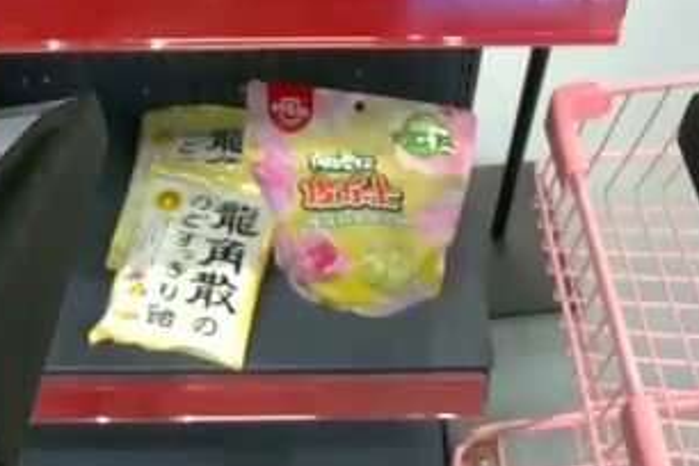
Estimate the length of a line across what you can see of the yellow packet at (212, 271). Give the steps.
Actual size ≈ 11.4 cm
Endpoints: (131, 252), (258, 282)
Apparent size = sqrt((258 - 131)^2 + (282 - 252)^2) = 130 px
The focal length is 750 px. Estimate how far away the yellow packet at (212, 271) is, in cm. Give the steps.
Distance = focal length * actual size / apparent size = 750 * 11.4 / 130 = 65.8 cm
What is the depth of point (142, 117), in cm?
77.8
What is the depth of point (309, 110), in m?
0.549
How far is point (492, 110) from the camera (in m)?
1.455
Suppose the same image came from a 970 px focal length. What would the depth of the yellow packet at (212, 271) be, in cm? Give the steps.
Distance = focal length * actual size / apparent size = 970 * 11.4 / 130 = 85.1 cm
